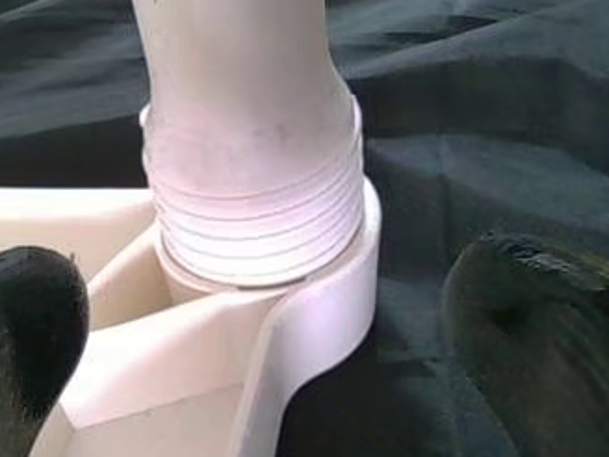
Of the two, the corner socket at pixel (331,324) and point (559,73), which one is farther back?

point (559,73)

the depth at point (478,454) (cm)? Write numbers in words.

twenty centimetres

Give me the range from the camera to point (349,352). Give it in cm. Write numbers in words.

twenty-two centimetres

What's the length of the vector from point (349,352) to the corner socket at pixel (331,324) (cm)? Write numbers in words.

two centimetres

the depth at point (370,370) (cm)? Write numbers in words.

twenty-two centimetres

